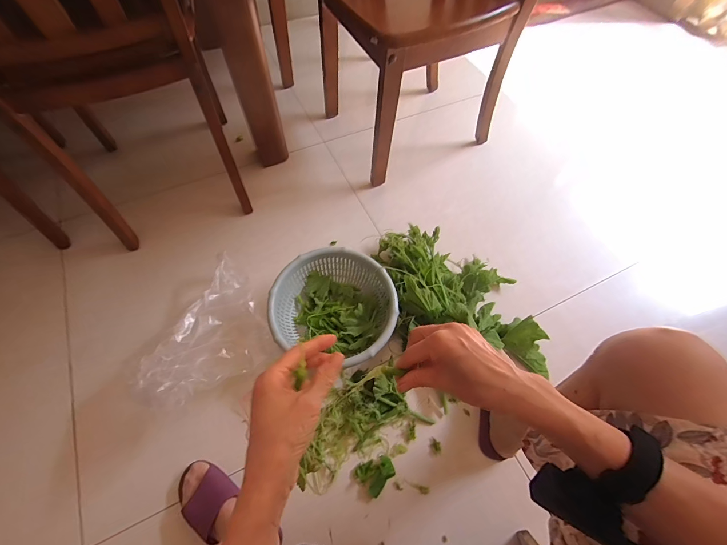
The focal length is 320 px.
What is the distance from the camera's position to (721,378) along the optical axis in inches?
11.55

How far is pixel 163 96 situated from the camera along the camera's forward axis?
1.095m

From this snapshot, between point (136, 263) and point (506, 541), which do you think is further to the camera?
point (136, 263)

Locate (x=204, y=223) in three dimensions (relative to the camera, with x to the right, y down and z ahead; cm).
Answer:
(-49.4, -15.3, 100.4)

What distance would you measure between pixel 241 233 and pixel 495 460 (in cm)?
86.2

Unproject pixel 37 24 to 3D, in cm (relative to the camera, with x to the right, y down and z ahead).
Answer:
(-50.1, -38.1, 49.8)

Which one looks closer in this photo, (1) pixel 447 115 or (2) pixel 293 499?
(2) pixel 293 499

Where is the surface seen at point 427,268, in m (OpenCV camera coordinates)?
(0.160, -0.011, 0.803)

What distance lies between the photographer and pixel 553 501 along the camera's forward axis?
0.283 m

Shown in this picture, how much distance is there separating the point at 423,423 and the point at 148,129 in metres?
1.273

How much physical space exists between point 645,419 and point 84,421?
95.2 centimetres

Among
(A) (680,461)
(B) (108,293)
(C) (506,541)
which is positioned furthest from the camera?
(B) (108,293)

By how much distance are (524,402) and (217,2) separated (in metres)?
0.926

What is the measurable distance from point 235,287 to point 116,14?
530 millimetres

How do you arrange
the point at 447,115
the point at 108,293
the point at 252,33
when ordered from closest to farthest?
the point at 252,33 → the point at 108,293 → the point at 447,115

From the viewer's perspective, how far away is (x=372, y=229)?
3.141ft

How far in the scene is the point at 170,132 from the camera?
1.154m

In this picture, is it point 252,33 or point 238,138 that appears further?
point 238,138

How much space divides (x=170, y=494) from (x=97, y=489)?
0.467 ft

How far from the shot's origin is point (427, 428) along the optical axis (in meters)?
0.698

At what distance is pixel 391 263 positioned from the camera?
0.860m

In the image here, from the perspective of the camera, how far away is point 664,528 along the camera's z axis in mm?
252

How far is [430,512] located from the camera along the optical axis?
0.635 m
